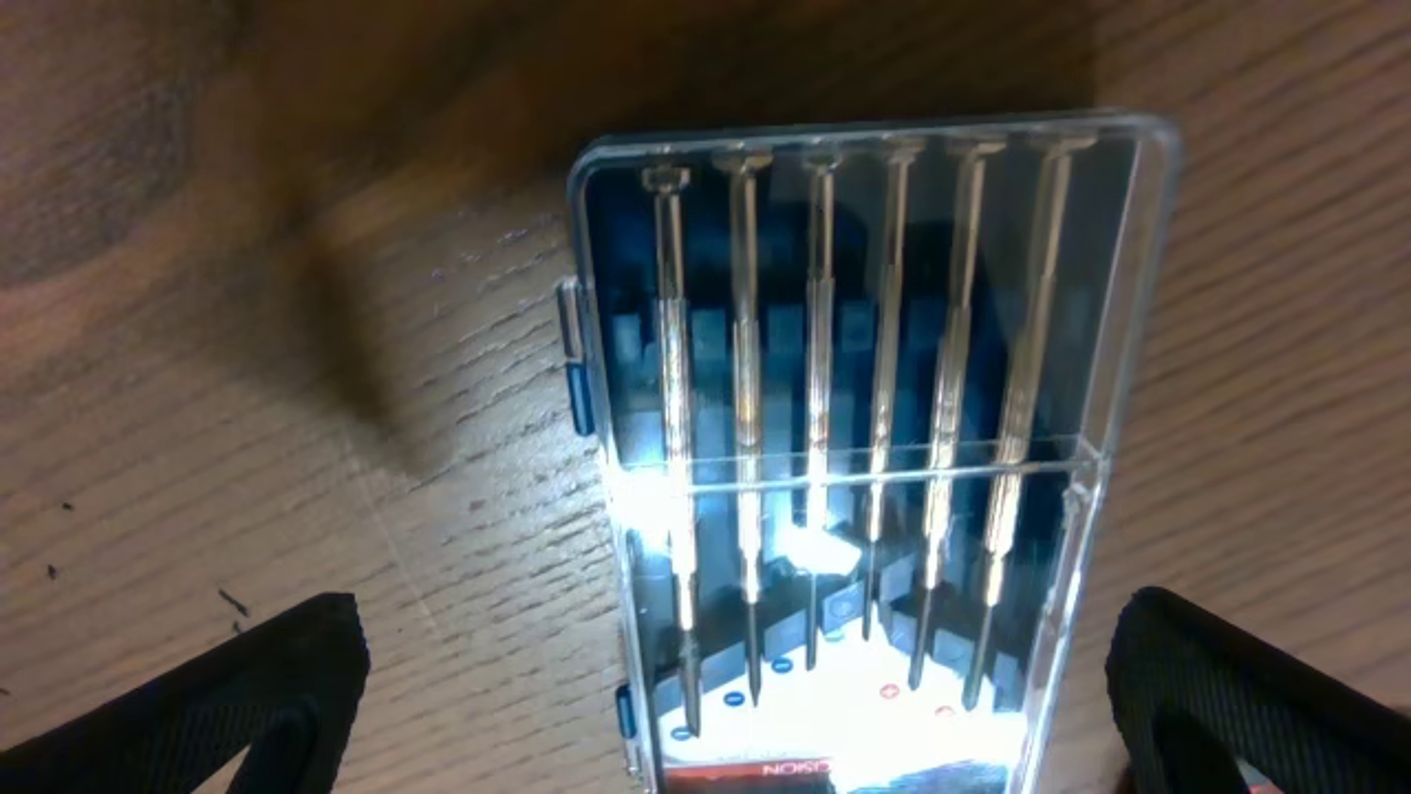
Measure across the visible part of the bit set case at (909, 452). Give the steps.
Real size ≈ 8.3 cm
Opposite edges: (602, 452), (1114, 452)
Size in the image = 1114 − 602 = 512 px
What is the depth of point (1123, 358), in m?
0.110
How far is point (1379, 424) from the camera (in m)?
0.117
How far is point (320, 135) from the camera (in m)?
0.092
